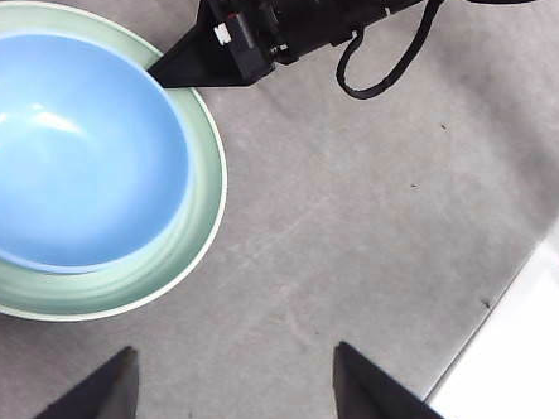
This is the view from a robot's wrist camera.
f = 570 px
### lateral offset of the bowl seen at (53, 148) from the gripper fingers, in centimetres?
11.3 cm to the left.

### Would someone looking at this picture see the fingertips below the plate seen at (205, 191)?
Yep.

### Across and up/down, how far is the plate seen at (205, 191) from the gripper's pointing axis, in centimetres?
2.2 cm to the left, 3.7 cm down.

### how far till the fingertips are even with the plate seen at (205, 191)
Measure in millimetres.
244 mm.

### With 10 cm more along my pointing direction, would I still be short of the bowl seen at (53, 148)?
yep

